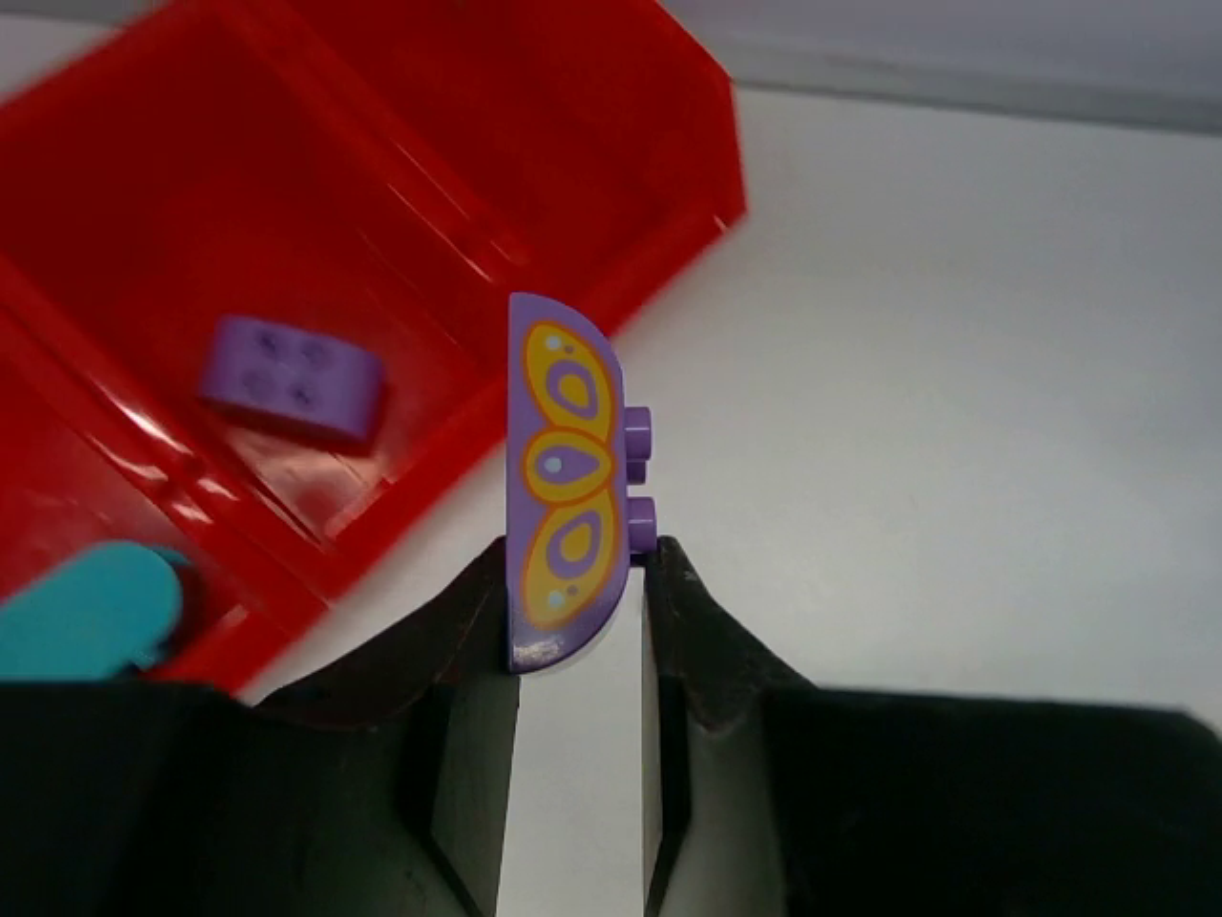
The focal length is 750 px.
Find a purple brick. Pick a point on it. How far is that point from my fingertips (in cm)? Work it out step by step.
Where the fingertips would meet: at (575, 555), depth ≈ 14.9 cm
Purple brick: at (277, 373), depth ≈ 27.0 cm
Ahead = object depth - fingertip depth = 27.0 - 14.9 = 12.1 cm
Right of the fingertips ≈ -11.3 cm
Down from the fingertips ≈ -5.2 cm
Straight-line distance = √(ahead² + right² + down²) = √(12.1² + (-11.3)² + (-5.2)²) = 17.4 cm
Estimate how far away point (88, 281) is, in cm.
26.0
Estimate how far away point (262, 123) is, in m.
0.264
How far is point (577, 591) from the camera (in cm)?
11.5
